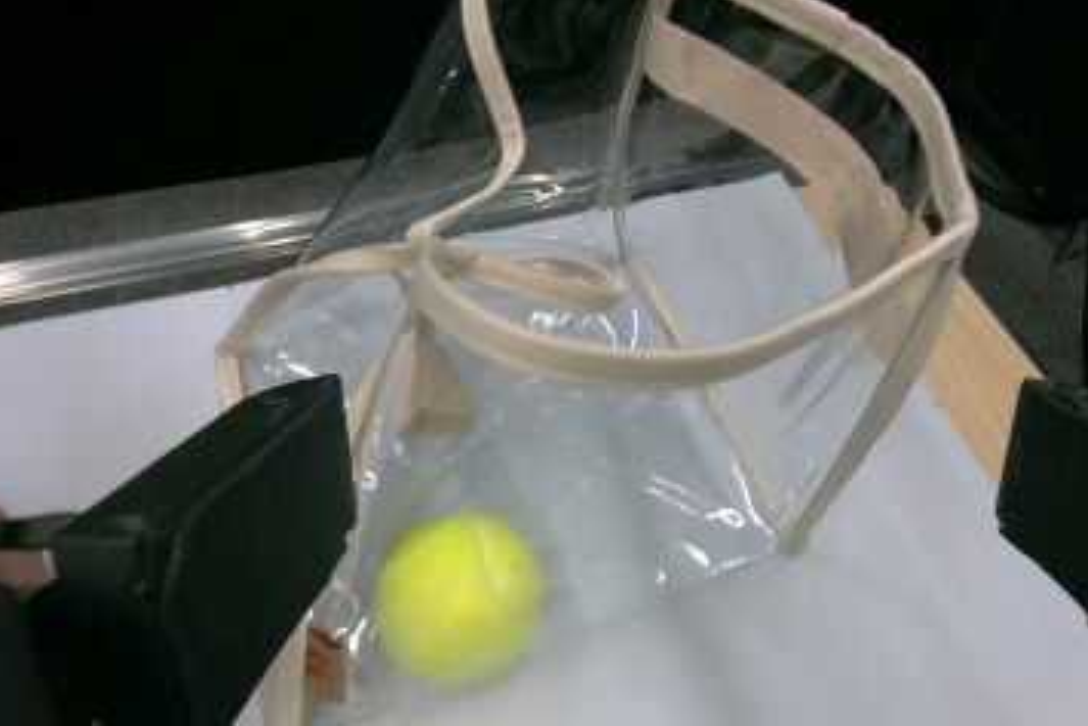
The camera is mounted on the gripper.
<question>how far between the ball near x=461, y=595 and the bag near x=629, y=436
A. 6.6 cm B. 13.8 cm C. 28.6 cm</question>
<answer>B.</answer>
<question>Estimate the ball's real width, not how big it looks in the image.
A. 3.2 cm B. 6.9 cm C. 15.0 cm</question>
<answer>B.</answer>
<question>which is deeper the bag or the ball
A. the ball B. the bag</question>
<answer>B.</answer>
